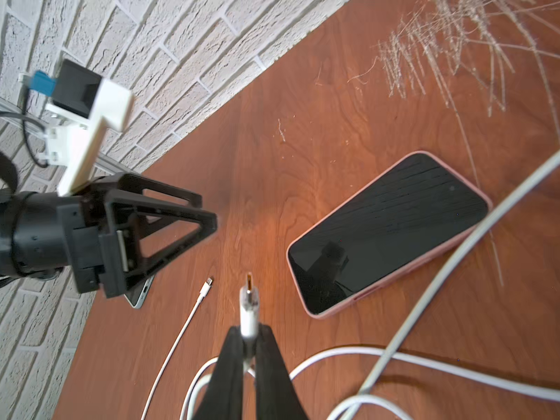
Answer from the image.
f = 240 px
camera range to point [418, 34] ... 27.6 cm
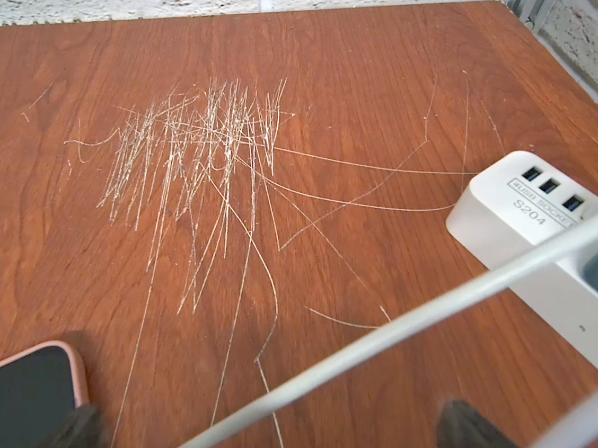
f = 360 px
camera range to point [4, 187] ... 21.7 cm
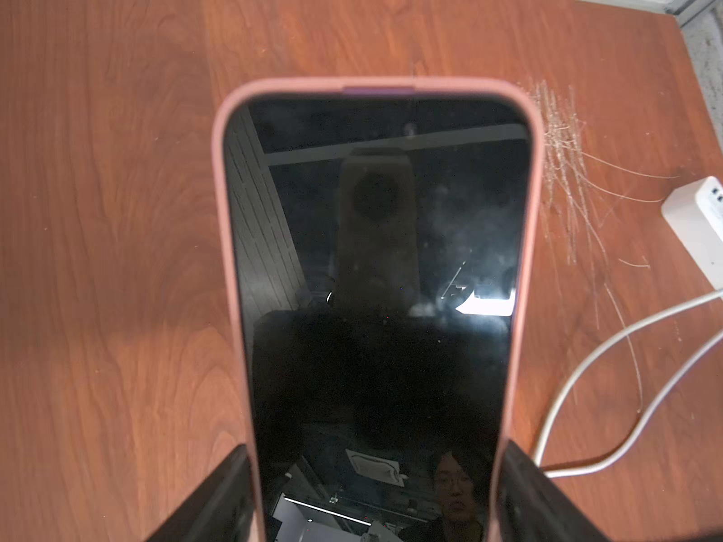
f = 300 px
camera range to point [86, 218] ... 20.5 cm
